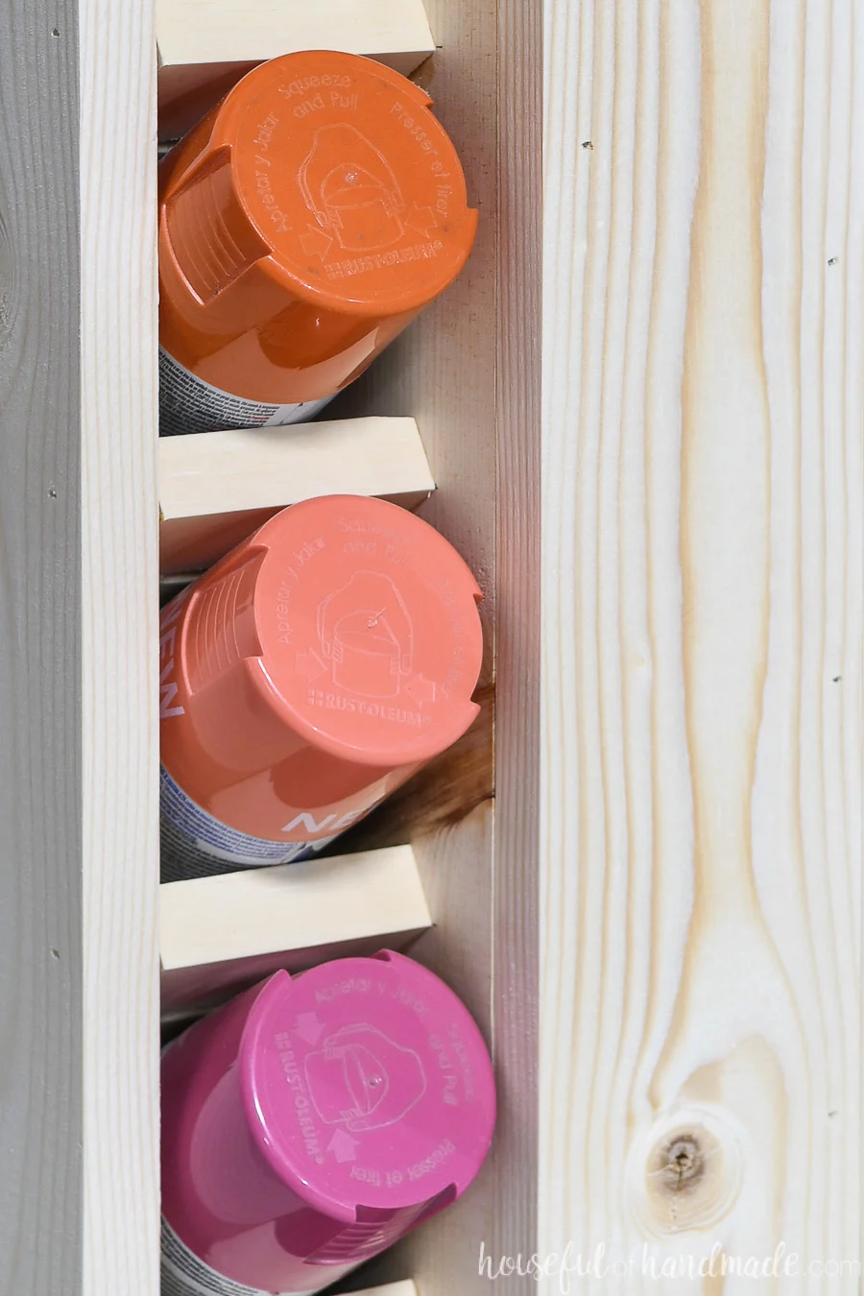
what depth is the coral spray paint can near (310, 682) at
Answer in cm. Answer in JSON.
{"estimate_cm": 47.9}
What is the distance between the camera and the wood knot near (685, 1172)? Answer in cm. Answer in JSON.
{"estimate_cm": 51.2}
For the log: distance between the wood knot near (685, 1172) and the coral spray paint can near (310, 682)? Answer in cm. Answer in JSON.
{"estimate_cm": 15.5}
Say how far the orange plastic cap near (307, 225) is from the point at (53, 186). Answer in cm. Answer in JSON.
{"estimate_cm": 5.9}
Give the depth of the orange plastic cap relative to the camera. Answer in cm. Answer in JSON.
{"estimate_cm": 48.2}
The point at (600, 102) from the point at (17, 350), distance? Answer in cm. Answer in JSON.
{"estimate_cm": 14.9}
